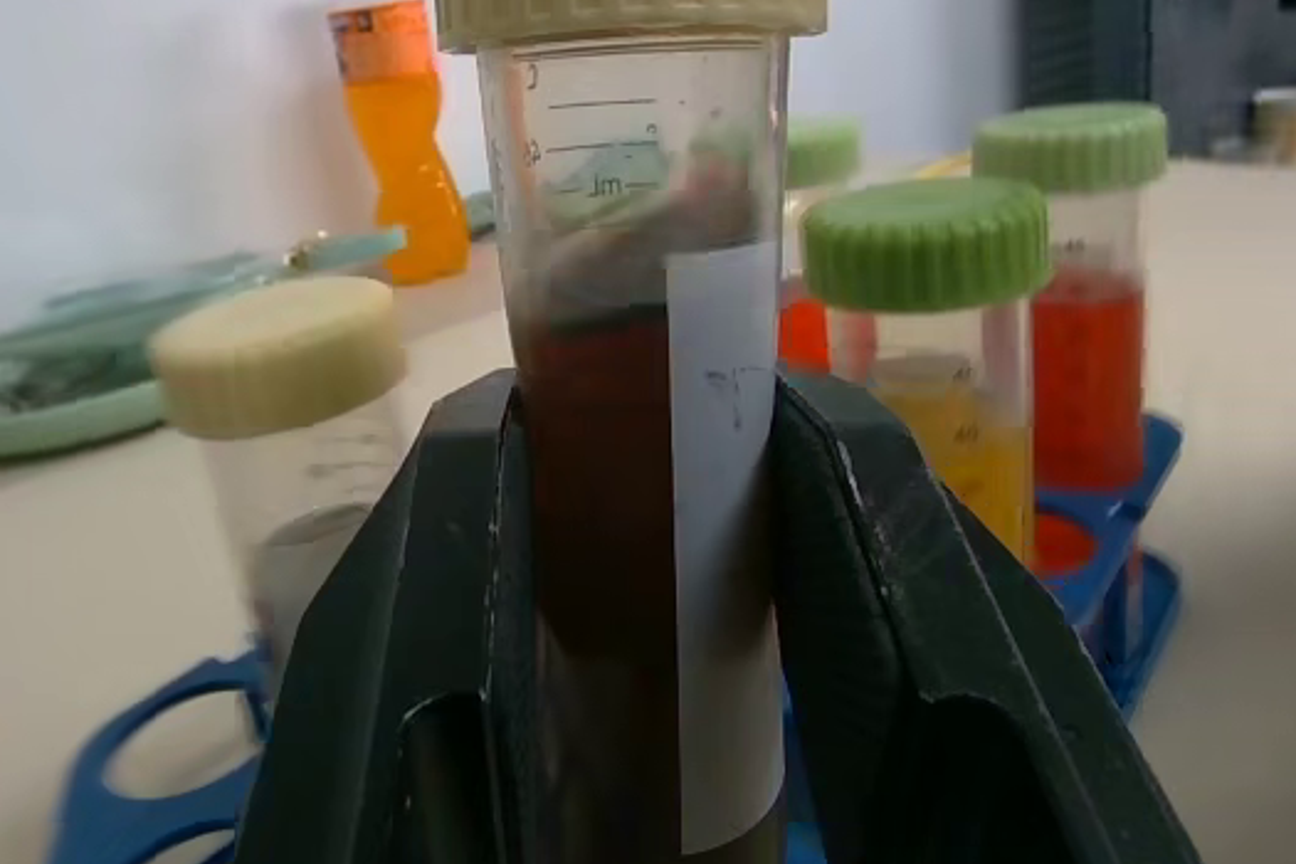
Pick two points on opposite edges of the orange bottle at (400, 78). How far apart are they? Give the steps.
Actual size ≈ 5.8 cm
Edge pixels: (343, 90), (435, 72)
Size in the image = √((435 - 343)² + (90 - 72)²) = 94 px
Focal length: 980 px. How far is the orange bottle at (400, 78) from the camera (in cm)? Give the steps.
Depth = focal length · actual size / size in the image = 980 · 5.8 / 94 = 60.5 cm
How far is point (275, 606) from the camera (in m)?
0.141
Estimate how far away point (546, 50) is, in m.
0.077
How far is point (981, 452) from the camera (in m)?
0.145
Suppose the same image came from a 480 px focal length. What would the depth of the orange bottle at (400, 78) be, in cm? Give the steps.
Depth = focal length · actual size / size in the image = 480 · 5.8 / 94 = 29.6 cm
